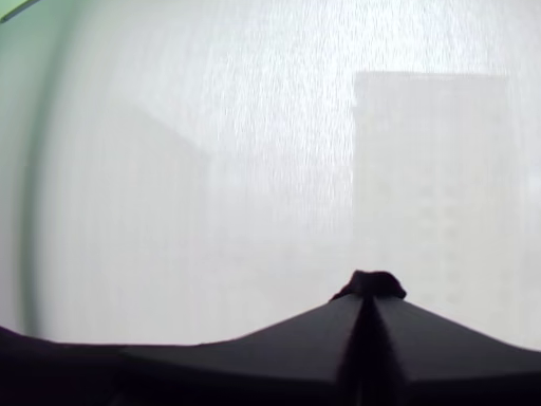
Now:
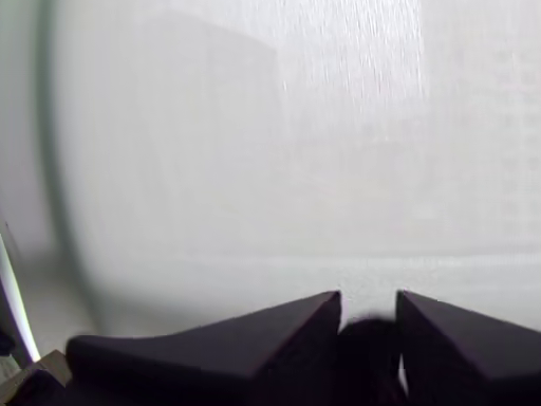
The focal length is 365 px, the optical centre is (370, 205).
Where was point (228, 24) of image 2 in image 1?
[180, 277]
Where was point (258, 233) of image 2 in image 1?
hidden
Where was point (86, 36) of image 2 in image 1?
[71, 224]
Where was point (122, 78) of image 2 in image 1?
[101, 277]
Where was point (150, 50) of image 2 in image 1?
[124, 268]
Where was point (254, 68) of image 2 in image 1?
[196, 312]
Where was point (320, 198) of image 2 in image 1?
hidden
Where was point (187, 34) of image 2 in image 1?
[152, 271]
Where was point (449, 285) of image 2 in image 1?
out of view
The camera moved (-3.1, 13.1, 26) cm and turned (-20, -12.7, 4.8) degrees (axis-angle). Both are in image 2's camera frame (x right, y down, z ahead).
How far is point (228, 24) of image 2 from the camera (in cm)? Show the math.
In image 1: (180, 277)
Lens distortion: too large to triangulate
Depth by eye ≈ 32.8 cm
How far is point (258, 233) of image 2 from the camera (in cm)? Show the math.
In image 1: hidden, so can't triangulate
Depth by eye ≈ 38.2 cm
